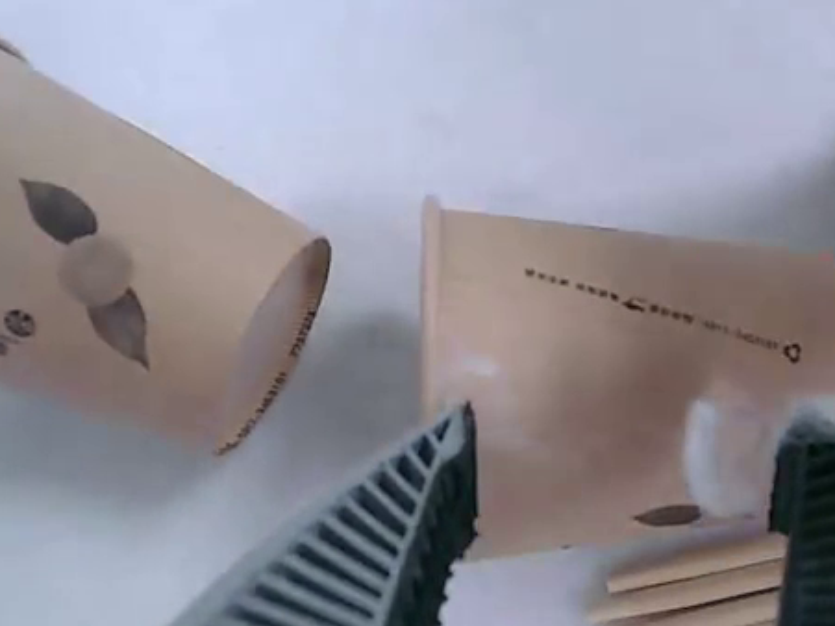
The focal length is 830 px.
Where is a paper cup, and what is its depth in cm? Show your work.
Location: (652, 369)
Edges: (657, 236), (657, 528)
Span in pixels = 528 - 236 = 292 px
True span: about 5.3 cm
Distance = focal length * true span / span in pixels = 830 * 5.3 / 292 = 15.1 cm
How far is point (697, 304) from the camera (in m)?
0.146
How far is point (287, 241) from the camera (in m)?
0.169
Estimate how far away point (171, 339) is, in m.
0.154
